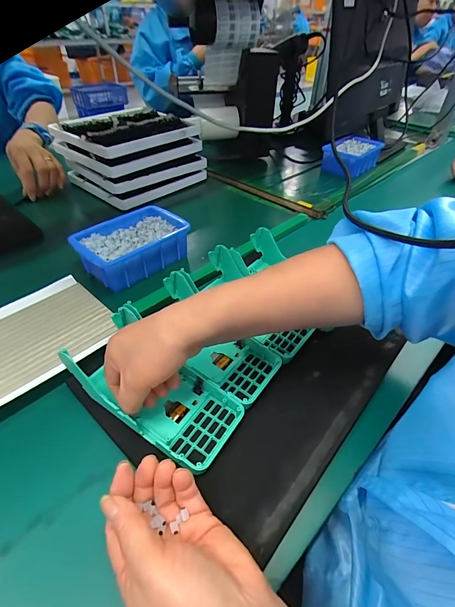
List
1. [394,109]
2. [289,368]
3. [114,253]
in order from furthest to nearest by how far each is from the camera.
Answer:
[394,109] → [114,253] → [289,368]

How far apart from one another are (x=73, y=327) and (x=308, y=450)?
0.962 feet

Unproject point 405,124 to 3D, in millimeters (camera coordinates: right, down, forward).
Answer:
(540, -542, 977)

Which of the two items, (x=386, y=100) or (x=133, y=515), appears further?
(x=386, y=100)

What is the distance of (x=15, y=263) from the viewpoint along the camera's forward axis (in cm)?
50.2

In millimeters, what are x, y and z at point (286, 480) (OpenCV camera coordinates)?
(51, 152, 277)

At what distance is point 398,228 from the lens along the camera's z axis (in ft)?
0.837

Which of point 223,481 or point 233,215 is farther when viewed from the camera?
point 233,215

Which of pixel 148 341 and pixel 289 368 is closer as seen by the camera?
pixel 148 341

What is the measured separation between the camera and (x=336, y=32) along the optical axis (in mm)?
637

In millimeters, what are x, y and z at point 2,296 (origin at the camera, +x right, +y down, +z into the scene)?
(-342, -11, 489)

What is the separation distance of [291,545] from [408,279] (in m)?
0.229

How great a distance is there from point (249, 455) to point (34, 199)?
0.628 meters

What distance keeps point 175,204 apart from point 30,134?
0.354 m

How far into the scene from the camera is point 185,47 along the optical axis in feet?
3.493

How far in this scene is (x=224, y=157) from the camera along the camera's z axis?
30.94 inches

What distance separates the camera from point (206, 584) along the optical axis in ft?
0.581

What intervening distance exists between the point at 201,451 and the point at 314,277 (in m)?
0.183

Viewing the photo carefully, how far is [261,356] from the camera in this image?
1.196ft

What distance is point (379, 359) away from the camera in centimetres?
36.4

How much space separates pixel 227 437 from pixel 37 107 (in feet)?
3.103

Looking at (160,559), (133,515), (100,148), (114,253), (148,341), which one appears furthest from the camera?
(100,148)

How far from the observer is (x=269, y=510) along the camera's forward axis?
261 mm
